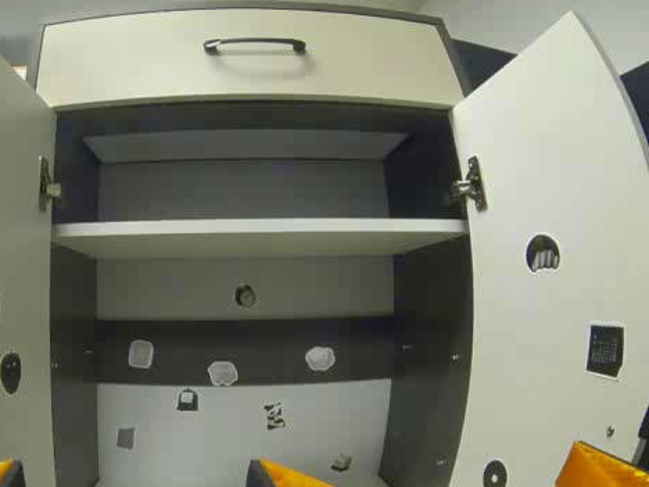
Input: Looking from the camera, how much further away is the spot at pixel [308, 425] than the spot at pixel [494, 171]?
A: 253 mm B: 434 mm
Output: A
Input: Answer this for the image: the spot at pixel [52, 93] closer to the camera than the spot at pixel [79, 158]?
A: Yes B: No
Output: A
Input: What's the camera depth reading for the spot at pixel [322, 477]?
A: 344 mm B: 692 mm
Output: B
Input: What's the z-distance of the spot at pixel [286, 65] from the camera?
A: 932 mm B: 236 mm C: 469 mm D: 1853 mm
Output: C
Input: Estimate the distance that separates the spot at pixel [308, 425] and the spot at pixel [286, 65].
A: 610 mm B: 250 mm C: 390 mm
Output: A
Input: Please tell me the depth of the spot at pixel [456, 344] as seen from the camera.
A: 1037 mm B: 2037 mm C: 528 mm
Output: C
